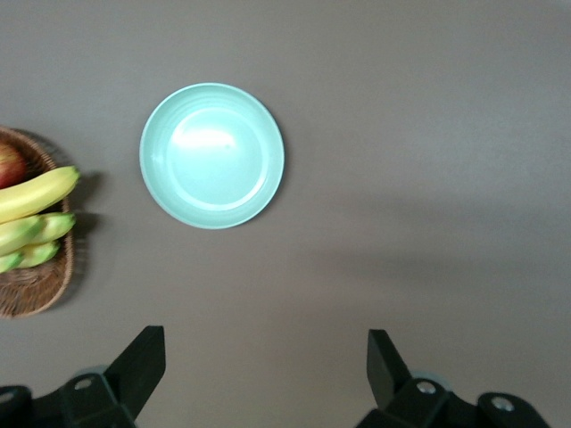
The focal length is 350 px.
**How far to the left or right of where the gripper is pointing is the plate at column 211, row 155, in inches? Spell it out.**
left four inches

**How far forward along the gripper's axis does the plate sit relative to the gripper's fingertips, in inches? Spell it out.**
thirteen inches

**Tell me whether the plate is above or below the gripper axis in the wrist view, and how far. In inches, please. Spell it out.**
up five inches

